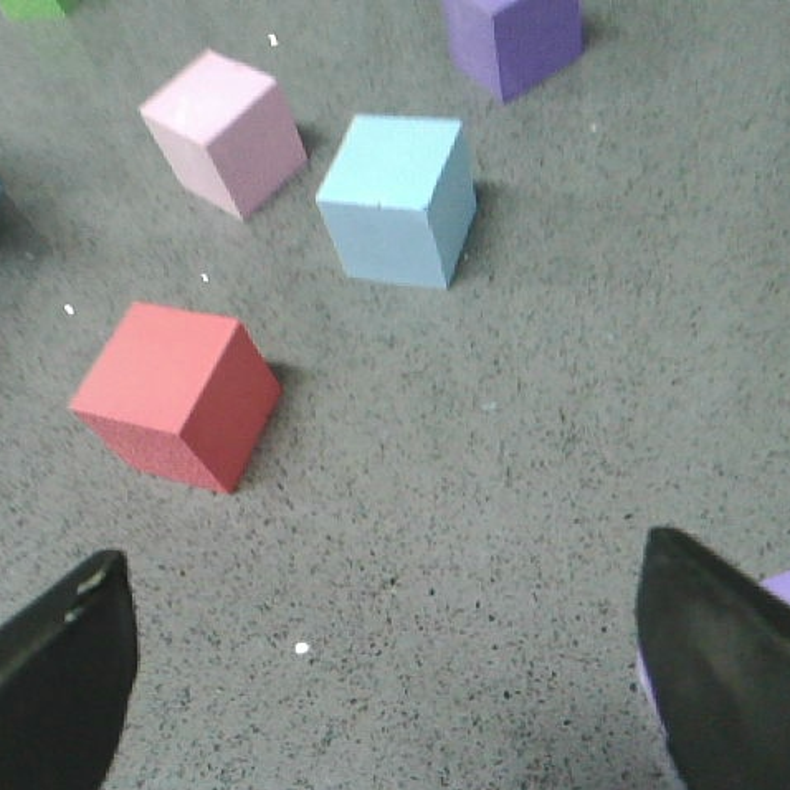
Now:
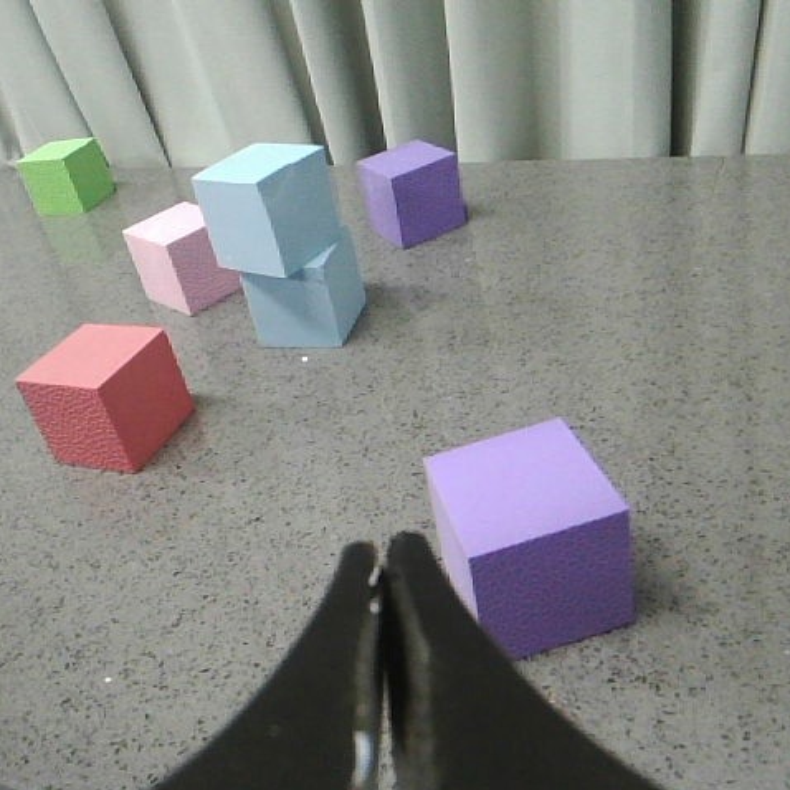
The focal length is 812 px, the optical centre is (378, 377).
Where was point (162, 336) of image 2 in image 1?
[239, 331]
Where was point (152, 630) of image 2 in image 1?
[302, 748]
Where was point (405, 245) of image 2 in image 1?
[505, 98]
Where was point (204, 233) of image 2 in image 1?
[250, 116]
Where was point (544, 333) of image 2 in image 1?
[716, 275]
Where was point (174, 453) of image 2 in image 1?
[271, 464]
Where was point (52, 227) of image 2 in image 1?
[29, 42]
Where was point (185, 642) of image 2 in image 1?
[344, 769]
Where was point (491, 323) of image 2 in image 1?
[642, 253]
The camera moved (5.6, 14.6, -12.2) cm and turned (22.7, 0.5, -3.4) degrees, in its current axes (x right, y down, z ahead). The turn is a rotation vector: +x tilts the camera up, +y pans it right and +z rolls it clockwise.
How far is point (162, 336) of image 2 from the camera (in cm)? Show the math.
Same point in image 1: (239, 331)
Lens distortion: small
With the camera's turn undone = (239, 331) rotated by (-22.7, -0.5, 3.4) degrees = (217, 655)
Parallax in y = 655 - 336 = 319 px
Pixels from centre = 655 - 377 = 278 px
Depth = (focal length * move down - pixels from centre * move ahead) / parallax = (812 * 14.6 - 278 * (-12.2)) / 319 = (11855.2 - (-3391.6)) / 319 = 15246.8 / 319 = 47.8 cm
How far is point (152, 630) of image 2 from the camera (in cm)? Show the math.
Same point in image 1: (302, 748)
Lens distortion: small
With the camera's turn undone = (302, 748) rotated by (-22.7, -0.5, 3.4) degrees = (227, 1248)
Parallax in y = 1248 - 630 = 618 px
Pixels from centre = 1248 - 377 = 871 px
Depth = (focal length * move down - pixels from centre * move ahead) / parallax = (812 * 14.6 - 871 * (-12.2)) / 618 = (11855.2 - (-10626.2)) / 618 = 22481.4 / 618 = 36.4 cm
